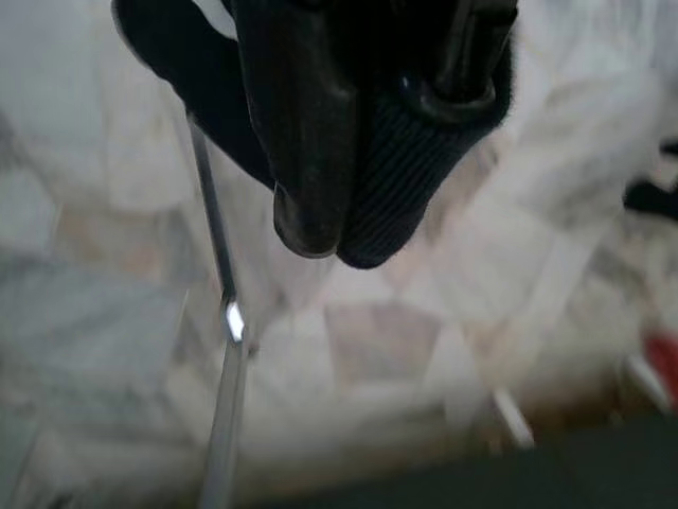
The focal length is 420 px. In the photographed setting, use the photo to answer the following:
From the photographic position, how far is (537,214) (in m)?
0.834

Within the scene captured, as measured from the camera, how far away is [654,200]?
681 millimetres

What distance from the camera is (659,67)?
0.752 meters

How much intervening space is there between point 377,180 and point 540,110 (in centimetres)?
80.4

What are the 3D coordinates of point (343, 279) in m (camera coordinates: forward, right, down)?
(0.836, 0.005, 0.038)

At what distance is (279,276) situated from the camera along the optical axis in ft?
2.663

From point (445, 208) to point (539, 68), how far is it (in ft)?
0.914

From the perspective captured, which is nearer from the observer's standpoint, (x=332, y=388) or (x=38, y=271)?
(x=38, y=271)

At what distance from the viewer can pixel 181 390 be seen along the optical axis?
3.010 feet

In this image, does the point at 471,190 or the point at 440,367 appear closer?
the point at 471,190

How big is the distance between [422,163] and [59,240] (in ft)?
2.788

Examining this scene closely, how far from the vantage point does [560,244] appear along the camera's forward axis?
2.866 ft

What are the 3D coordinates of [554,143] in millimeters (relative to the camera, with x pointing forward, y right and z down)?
(776, 391, -213)

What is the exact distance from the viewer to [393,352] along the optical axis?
95.3cm

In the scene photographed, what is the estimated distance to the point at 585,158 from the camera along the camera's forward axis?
0.798 meters

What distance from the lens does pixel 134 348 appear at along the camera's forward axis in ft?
2.777

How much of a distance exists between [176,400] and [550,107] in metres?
0.949

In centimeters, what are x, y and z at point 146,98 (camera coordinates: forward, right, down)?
(62.3, -28.8, -23.9)

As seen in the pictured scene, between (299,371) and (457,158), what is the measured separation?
3.023ft

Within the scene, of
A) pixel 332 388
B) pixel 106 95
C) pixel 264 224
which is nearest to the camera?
pixel 106 95

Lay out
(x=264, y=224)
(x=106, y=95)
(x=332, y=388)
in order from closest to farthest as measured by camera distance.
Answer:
(x=106, y=95) < (x=264, y=224) < (x=332, y=388)

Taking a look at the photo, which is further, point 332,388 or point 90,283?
point 332,388

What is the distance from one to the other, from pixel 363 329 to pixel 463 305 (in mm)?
220
